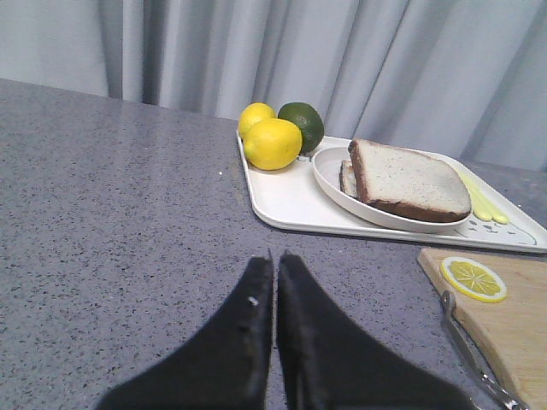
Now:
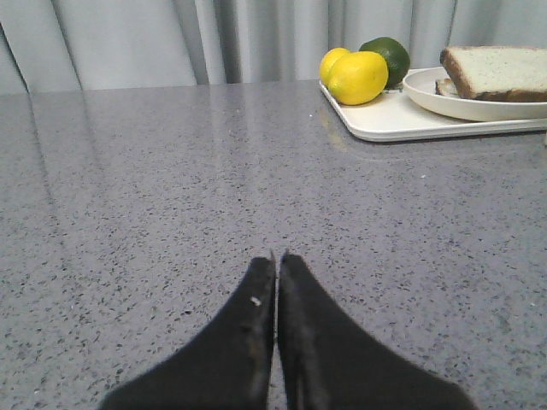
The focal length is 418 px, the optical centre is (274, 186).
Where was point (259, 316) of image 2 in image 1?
on the gripper
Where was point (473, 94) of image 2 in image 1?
[368, 200]
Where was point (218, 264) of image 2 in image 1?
[79, 388]
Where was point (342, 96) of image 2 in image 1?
[254, 160]
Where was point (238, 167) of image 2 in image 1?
[129, 238]
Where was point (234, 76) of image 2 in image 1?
[152, 93]
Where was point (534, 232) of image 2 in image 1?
hidden
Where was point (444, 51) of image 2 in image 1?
[354, 141]
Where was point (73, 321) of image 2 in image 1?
out of view
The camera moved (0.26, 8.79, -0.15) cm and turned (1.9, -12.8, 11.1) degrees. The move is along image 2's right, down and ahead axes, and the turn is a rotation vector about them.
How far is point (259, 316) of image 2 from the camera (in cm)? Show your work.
In image 1: it moves with the camera, so can't triangulate
Depth ≈ 8.8 cm
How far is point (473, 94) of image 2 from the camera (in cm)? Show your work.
In image 1: (368, 200)
Lens distortion: small
Corrected for the turn = (368, 200) rotated by (-1.9, 12.8, -11.1) degrees = (475, 186)
Shift in y = 186 - 94 = 92 px
Pixels from centre = 186 - 186 = 0 px
Depth = (focal length × move down - pixels from centre × move ahead) / shift = (418 × 8.79 - 0 × (-0.15)) / 92 = (3674.22 - 0) / 92 = 3674.22 / 92 = 39.9 cm
